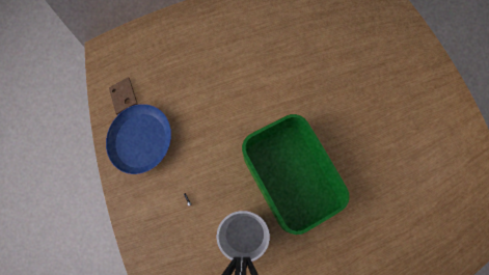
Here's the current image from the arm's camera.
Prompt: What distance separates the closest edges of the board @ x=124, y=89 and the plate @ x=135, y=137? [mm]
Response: 16

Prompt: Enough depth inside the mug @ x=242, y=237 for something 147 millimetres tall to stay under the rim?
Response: no

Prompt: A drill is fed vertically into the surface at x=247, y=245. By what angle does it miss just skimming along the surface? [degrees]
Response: 89

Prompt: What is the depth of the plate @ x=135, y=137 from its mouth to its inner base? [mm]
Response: 17

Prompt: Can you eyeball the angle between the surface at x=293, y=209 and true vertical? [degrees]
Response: 90

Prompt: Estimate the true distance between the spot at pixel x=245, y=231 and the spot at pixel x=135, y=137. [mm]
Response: 326

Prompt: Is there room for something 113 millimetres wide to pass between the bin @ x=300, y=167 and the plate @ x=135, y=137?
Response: yes

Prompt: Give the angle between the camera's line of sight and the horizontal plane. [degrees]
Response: 72

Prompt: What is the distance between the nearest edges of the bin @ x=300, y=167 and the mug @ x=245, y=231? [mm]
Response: 26

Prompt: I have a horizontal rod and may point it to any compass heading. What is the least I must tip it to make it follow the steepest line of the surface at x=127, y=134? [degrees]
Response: 0

